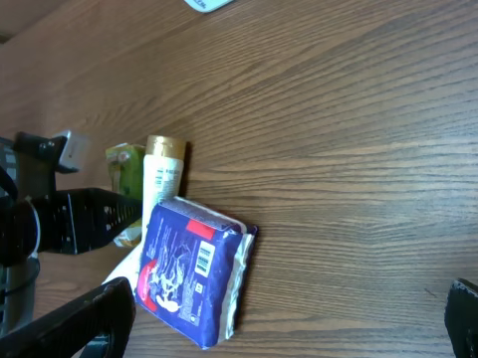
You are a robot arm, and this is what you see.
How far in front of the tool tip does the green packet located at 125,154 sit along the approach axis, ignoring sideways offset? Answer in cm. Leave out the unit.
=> 32.8
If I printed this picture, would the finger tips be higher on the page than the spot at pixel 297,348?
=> yes
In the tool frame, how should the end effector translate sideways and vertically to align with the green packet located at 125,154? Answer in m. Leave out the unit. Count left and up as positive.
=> +0.217, -0.078
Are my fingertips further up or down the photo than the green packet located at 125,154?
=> down
